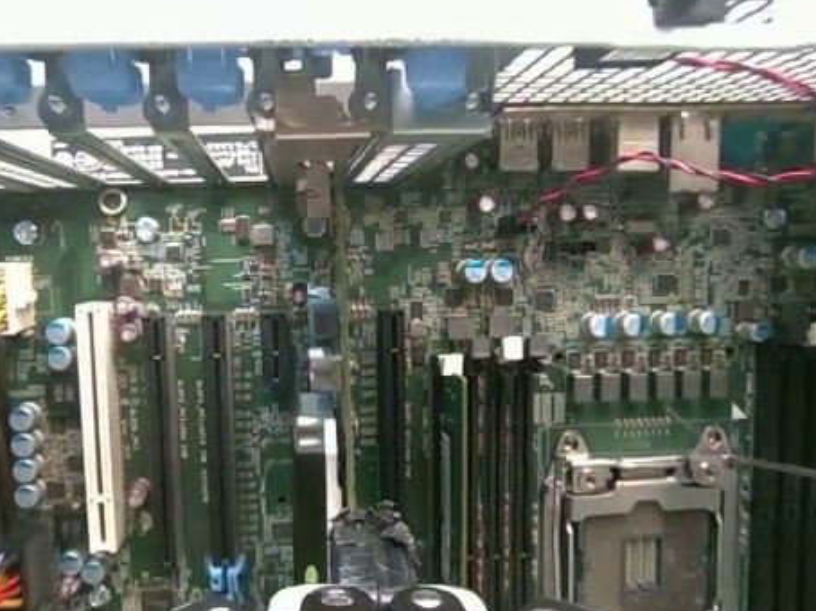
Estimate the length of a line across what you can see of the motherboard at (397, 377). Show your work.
True size ≈ 27.3 cm
Edges: (10, 367), (754, 388)
Size in the image = √((754 - 10)² + (388 - 367)²) = 744 px
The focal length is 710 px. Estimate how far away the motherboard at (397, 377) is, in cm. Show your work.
Distance from the camera = focal length × true size / size in the image = 710 × 27.3 / 744 = 26.1 cm
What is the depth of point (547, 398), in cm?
26.1
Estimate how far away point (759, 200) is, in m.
0.259
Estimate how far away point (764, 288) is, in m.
0.262
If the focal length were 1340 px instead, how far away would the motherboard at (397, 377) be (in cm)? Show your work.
Distance from the camera = focal length × true size / size in the image = 1340 × 27.3 / 744 = 49.2 cm
